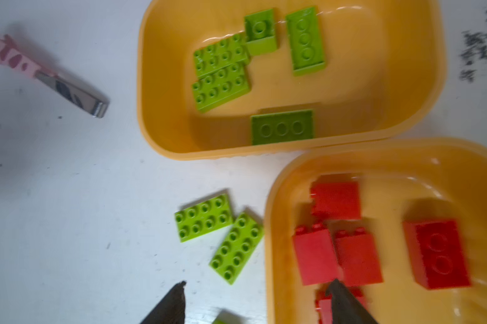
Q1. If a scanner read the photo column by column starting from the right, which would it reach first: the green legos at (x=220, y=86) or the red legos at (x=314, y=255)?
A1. the red legos

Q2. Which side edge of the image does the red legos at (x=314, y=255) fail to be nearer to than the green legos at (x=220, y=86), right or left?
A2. left

